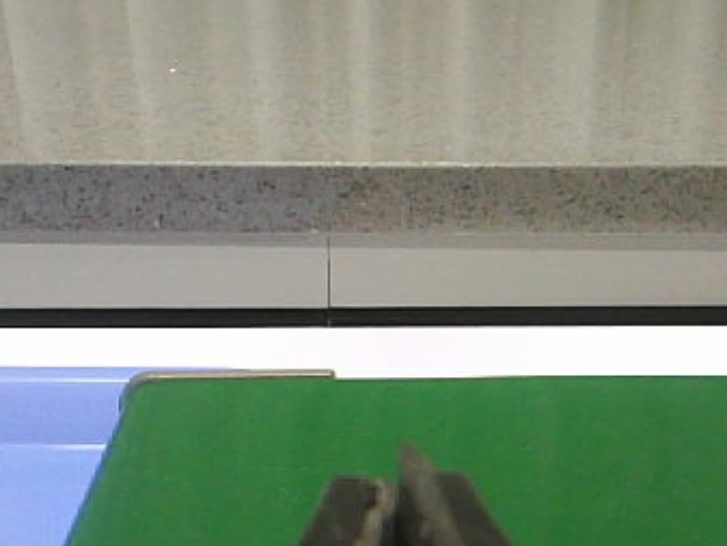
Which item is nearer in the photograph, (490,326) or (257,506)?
(257,506)

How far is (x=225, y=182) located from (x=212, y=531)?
27.7cm

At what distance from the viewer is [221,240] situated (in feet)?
1.901

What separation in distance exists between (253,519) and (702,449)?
0.151 m

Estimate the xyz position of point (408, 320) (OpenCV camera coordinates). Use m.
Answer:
(0.026, 0.027, 0.599)

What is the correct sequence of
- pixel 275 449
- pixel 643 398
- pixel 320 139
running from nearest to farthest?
pixel 275 449
pixel 643 398
pixel 320 139

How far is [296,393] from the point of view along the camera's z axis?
38.9 centimetres

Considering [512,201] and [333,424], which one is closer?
[333,424]

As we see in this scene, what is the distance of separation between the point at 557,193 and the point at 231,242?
0.178m

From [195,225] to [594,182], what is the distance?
0.705 feet

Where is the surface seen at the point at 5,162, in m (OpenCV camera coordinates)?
(-0.186, -0.057, 0.561)

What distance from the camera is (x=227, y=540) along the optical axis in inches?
12.30

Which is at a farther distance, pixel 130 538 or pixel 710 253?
pixel 710 253

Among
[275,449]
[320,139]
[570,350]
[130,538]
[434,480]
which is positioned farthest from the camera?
[320,139]

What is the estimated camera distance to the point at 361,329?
0.584 m

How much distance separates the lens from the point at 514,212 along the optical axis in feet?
1.866

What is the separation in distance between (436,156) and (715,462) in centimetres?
26.7

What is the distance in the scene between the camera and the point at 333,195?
0.565 meters

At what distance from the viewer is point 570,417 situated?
0.371 m

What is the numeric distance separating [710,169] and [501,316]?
13.7 cm

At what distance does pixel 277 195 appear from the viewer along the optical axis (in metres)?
0.565

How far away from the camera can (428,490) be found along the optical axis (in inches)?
4.01

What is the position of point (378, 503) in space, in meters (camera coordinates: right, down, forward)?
(0.001, 0.022, 0.100)
